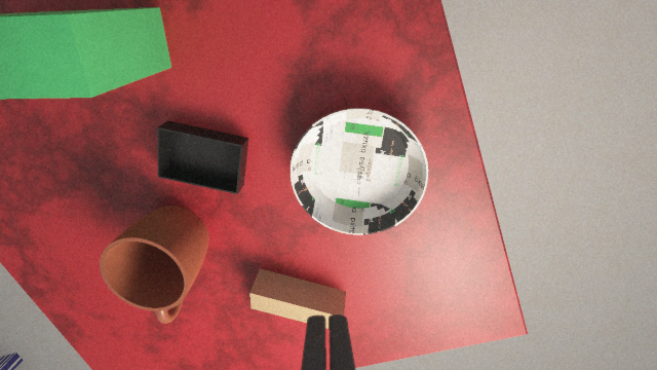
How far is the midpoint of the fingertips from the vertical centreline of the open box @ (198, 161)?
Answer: 13.7 centimeters
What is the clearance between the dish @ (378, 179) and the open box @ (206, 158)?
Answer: 4.4 centimeters
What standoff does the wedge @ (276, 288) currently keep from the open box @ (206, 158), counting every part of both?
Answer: 9.6 centimeters
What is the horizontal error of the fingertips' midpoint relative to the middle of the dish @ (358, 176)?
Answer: 3.8 centimeters
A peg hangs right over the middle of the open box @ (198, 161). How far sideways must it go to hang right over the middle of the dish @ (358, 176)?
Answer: 13.8 centimeters
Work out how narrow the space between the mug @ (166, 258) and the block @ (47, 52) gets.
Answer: 12.3 centimeters
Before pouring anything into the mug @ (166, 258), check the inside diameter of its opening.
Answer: 7.1 centimeters
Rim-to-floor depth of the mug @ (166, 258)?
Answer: 6.6 centimeters
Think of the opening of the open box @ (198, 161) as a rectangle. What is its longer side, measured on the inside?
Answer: 7.0 centimeters
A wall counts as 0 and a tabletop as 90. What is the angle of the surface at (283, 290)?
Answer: 0°
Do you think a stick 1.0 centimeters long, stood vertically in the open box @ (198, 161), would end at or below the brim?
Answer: yes
